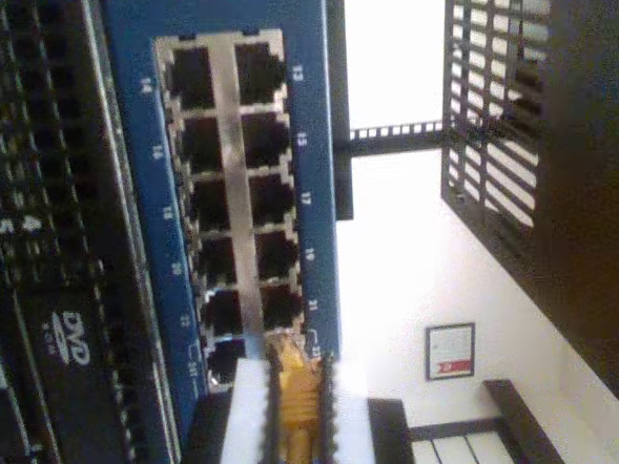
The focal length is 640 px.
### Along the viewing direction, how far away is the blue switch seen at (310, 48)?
135 millimetres

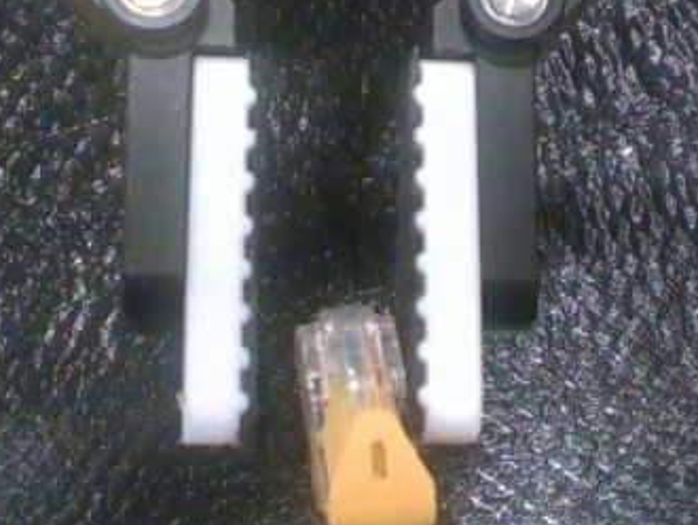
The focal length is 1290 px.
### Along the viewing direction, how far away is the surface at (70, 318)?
504 millimetres

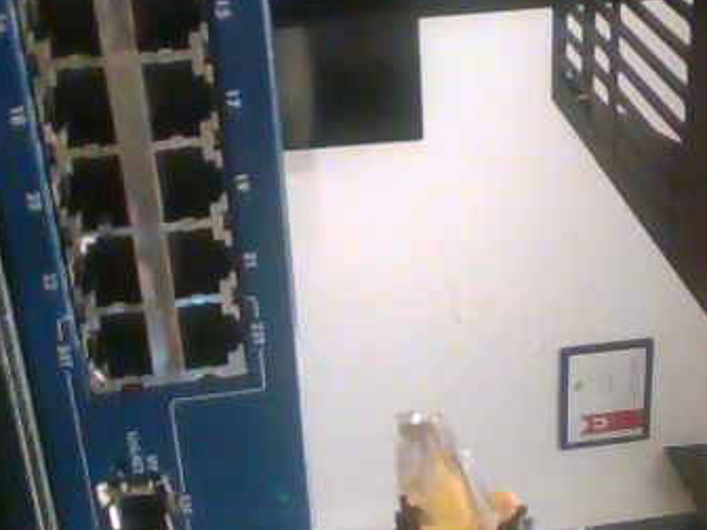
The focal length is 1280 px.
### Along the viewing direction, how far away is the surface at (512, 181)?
2711 millimetres

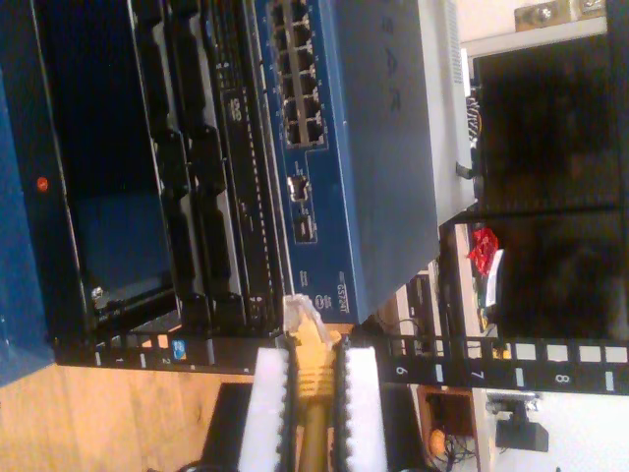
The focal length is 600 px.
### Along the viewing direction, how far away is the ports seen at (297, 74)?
366 millimetres

